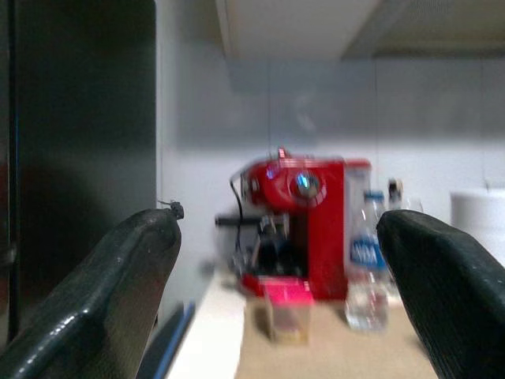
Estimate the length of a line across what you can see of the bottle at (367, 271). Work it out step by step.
Actual size ≈ 19.8 cm
Edge pixels: (366, 330), (369, 190)
Size in pixels = √((369 − 366)² + (330 − 190)²) = 140 px
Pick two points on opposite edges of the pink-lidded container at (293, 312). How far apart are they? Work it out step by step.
Actual size ≈ 5.4 cm
Edge pixels: (268, 314), (309, 312)
Size in pixels = √((309 − 268)² + (314 − 312)²) = 41 px
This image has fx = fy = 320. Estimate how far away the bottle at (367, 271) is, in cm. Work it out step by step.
Distance from the camera = focal length × actual size ÷ size in pixels = 320 × 19.8 ÷ 140 = 45.3 cm
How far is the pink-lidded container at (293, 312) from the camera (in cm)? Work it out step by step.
Distance from the camera = focal length × actual size ÷ size in pixels = 320 × 5.4 ÷ 41 = 42.1 cm
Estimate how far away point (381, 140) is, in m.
0.82
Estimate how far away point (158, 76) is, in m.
0.78
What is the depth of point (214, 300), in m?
0.64
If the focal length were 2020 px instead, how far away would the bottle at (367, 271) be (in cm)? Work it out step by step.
Distance from the camera = focal length × actual size ÷ size in pixels = 2020 × 19.8 ÷ 140 = 285.7 cm
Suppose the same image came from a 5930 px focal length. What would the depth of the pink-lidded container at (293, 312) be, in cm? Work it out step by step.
Distance from the camera = focal length × actual size ÷ size in pixels = 5930 × 5.4 ÷ 41 = 781.0 cm
